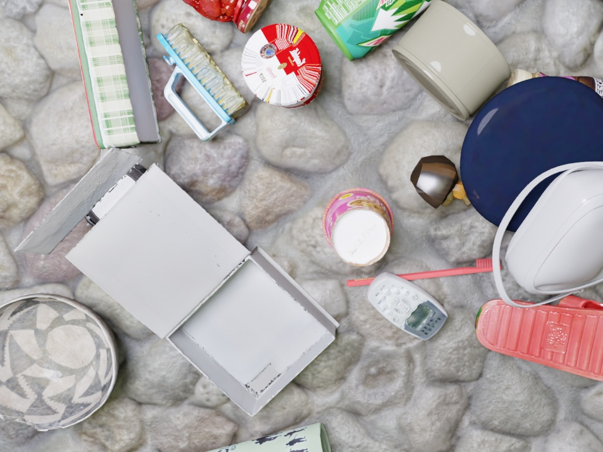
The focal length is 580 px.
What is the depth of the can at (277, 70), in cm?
68.5
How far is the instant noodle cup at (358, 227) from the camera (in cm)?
72.4
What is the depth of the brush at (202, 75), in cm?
71.4
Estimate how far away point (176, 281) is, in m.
0.69
